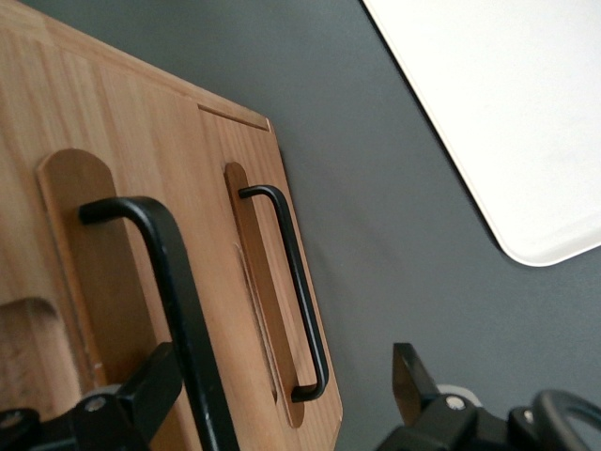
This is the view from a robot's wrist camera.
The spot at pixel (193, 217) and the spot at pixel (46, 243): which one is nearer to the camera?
The spot at pixel (46, 243) is the nearer one.
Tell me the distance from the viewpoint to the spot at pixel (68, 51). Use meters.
Depth: 0.148 metres.
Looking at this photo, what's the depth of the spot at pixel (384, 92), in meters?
Around 0.356 metres.
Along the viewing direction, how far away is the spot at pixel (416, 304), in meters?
The spot at pixel (416, 304) sits about 0.373 metres away.
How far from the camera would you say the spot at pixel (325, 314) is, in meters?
0.404 metres from the camera.
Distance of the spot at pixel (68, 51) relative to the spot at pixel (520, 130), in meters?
Roughly 0.343 metres in a straight line.
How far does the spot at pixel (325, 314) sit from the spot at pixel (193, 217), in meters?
Best guess: 0.240 metres.
